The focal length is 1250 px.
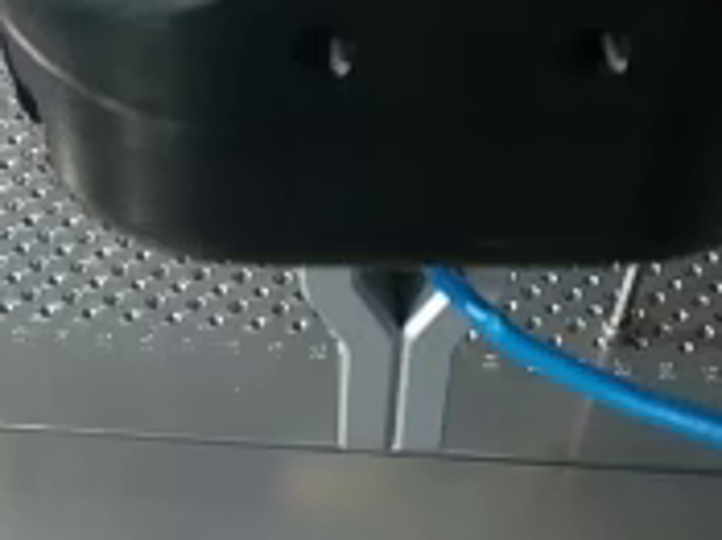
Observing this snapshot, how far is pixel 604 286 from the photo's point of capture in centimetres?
61.6

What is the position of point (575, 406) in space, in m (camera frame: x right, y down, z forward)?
(0.096, 0.061, 0.563)

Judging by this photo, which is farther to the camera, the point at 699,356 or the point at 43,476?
the point at 699,356

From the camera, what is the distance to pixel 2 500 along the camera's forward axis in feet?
1.673

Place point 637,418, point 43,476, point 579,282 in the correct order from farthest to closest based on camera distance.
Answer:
1. point 579,282
2. point 637,418
3. point 43,476

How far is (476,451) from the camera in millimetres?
543

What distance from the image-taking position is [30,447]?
0.530 m

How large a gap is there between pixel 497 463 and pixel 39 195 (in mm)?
275

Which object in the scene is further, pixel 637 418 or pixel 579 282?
pixel 579 282

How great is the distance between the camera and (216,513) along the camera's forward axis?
20.15 inches

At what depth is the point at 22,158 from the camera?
26.01 inches

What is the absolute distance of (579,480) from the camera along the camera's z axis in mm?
535

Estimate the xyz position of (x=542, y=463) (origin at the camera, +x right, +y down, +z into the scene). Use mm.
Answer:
(78, 84, 540)

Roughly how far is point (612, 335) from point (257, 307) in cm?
16.7

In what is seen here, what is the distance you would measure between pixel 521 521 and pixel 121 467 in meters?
0.170

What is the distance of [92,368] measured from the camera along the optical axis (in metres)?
0.563

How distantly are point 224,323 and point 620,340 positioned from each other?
186mm

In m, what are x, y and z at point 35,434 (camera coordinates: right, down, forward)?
(-0.141, 0.071, 0.535)

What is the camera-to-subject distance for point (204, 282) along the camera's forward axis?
605 mm

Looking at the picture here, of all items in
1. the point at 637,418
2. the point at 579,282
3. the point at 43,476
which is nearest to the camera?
the point at 43,476

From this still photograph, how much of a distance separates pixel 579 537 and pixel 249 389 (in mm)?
158

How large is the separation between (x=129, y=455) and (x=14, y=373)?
72mm
